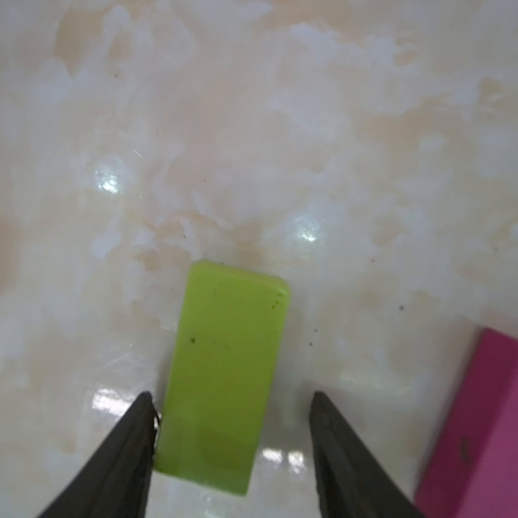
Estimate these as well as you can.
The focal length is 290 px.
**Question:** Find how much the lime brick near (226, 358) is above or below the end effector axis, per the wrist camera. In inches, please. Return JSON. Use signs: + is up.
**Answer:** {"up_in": 1.1}

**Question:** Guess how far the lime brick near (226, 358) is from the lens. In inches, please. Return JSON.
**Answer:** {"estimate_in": 3.1}

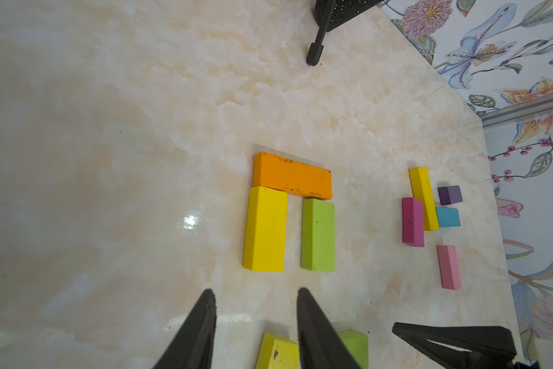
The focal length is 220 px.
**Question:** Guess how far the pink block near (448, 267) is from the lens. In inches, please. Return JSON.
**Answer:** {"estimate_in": 13.5}

